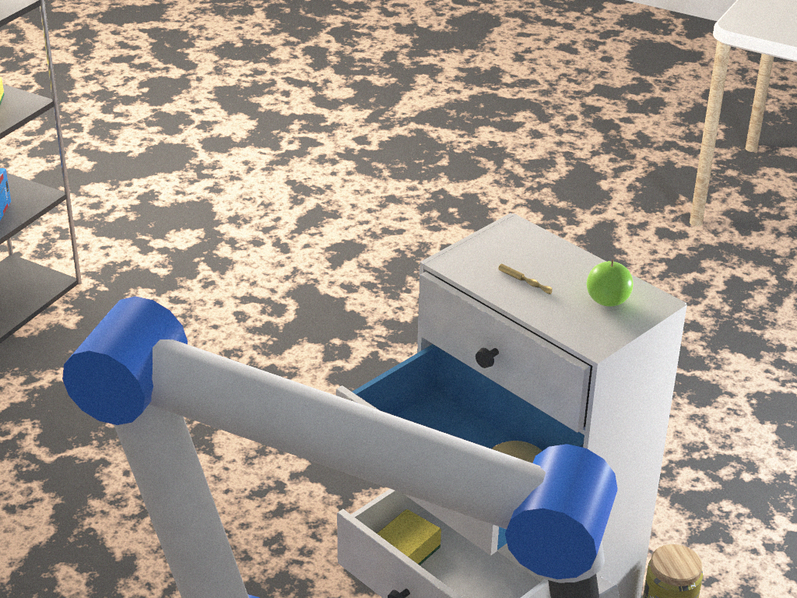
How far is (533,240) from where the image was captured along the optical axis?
2069 millimetres

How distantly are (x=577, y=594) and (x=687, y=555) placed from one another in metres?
0.55

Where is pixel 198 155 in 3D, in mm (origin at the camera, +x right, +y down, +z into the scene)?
(-463, -333, 3406)

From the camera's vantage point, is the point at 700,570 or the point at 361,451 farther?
the point at 700,570

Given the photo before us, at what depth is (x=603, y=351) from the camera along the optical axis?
1.86 metres

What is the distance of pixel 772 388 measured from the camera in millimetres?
2731

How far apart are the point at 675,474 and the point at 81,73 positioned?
196.8 centimetres

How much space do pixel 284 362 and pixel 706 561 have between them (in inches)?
34.41

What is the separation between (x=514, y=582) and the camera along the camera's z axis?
2148mm

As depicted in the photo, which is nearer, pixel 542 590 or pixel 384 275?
pixel 542 590

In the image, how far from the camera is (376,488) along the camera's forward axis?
2.49 m

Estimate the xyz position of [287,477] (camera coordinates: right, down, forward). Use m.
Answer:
(-0.190, 0.305, 2.510)

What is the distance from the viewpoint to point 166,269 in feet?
9.91

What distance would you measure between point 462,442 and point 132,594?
0.84 metres

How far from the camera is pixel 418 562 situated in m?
2.17

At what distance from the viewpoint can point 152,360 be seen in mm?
1676

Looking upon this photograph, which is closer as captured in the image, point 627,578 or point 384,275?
point 627,578
